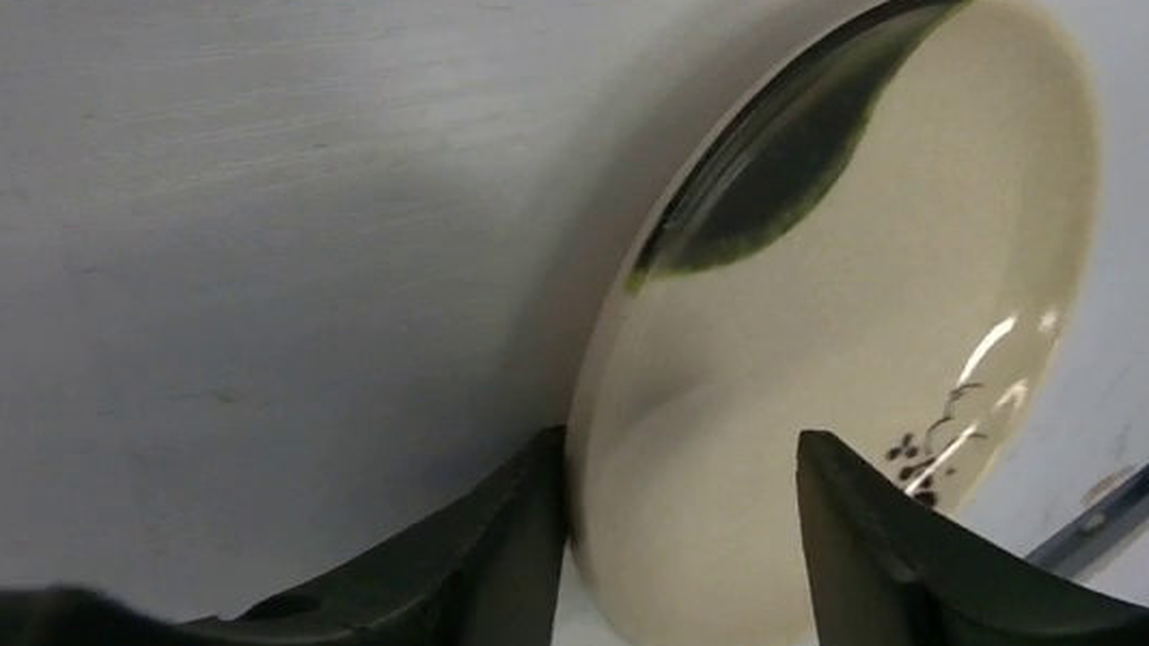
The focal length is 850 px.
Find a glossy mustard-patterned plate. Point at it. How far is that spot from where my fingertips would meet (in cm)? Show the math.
Where the fingertips would meet: pixel (682, 455), depth ~ 14.9 cm
Glossy mustard-patterned plate: pixel (859, 263), depth ~ 17.7 cm
Ahead = object depth - fingertip depth = 17.7 - 14.9 = 2.8 cm
Right of the fingertips ~ 3.6 cm
Down from the fingertips ~ -3.5 cm
Total distance = sqrt(ahead**2 + right**2 + down**2) = sqrt(2.8**2 + 3.6**2 + (-3.5)**2) = 5.7 cm
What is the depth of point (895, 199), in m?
0.174
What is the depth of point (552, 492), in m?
0.131
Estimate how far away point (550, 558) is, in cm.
12.9
